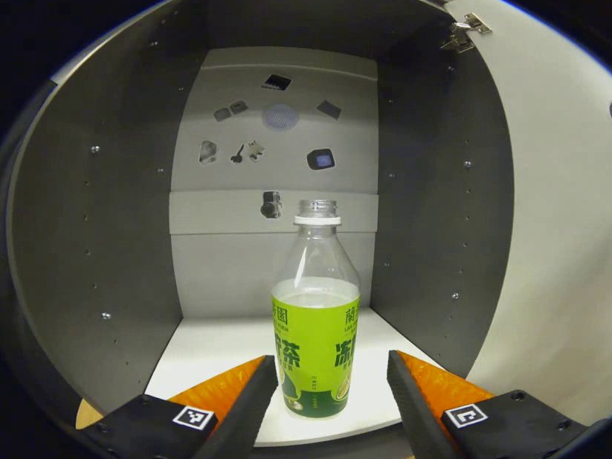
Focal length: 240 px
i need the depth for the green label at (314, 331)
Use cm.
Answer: around 13.9 centimetres
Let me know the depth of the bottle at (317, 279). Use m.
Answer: around 0.152 metres
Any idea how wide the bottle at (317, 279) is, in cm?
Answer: around 5.5 centimetres
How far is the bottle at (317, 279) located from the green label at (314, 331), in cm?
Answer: around 3.8 centimetres
